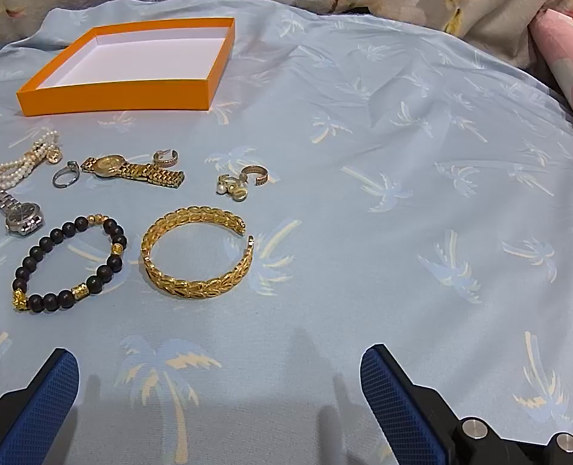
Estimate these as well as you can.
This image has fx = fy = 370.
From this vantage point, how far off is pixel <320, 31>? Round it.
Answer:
48 centimetres
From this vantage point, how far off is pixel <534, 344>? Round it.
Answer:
16 centimetres
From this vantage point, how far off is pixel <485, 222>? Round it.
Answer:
23 centimetres
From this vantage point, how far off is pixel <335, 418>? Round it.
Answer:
13 centimetres
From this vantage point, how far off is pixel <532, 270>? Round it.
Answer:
20 centimetres
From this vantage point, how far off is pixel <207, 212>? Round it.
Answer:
20 centimetres
